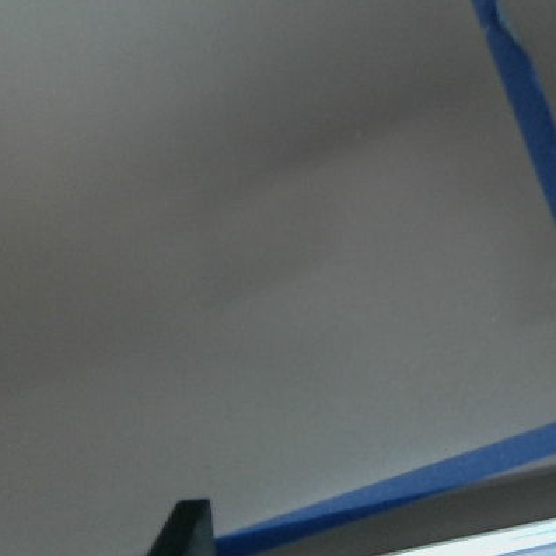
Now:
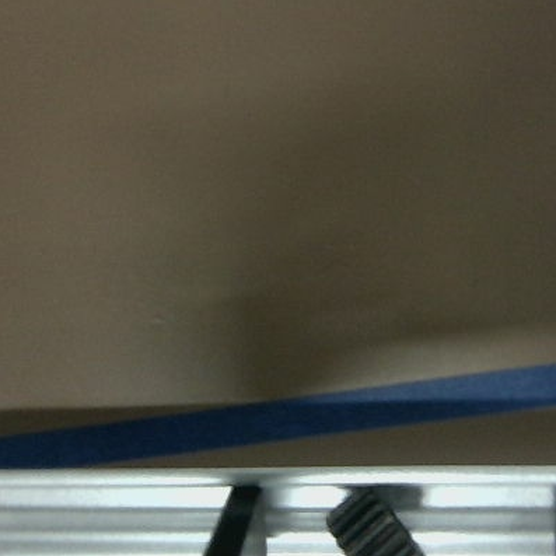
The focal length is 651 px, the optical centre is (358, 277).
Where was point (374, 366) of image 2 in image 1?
[368, 473]
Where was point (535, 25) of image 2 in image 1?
[419, 226]
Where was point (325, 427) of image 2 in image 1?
[344, 522]
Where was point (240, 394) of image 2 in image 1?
[280, 512]
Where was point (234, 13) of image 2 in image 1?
[216, 261]
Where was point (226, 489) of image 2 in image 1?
out of view
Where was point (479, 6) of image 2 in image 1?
[379, 222]
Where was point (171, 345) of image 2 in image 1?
[225, 488]
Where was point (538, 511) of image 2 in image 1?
[504, 549]
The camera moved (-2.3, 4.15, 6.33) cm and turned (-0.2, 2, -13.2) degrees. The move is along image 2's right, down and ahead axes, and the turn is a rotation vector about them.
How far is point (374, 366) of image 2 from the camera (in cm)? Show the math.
Same point in image 1: (368, 473)
Lens distortion: small
With the camera's turn undone = (368, 473) rotated by (0.2, -2, 13.2) degrees = (301, 465)
Shift in y = 465 − 366 = 99 px
Pixels from centre = 465 − 277 = 188 px
Depth = (focal length × move down − pixels from centre × move ahead) / shift = (651 × 4.15 − 188 × 6.33) / 99 = (2701.65 − 1190.04) / 99 = 1511.61 / 99 = 15.3 cm
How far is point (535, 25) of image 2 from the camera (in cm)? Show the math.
Same point in image 1: (419, 226)
Lens distortion: small
With the camera's turn undone = (419, 226) rotated by (0.2, -2, 13.2) degrees = (407, 237)
Shift in y = 237 − 25 = 212 px
Pixels from centre = 237 − 277 = -40 px
Depth = (focal length × move down − pixels from centre × move ahead) / shift = (651 × 4.15 − (-40) × 6.33) / 212 = (2701.65 − (-253.2)) / 212 = 2954.85 / 212 = 13.9 cm
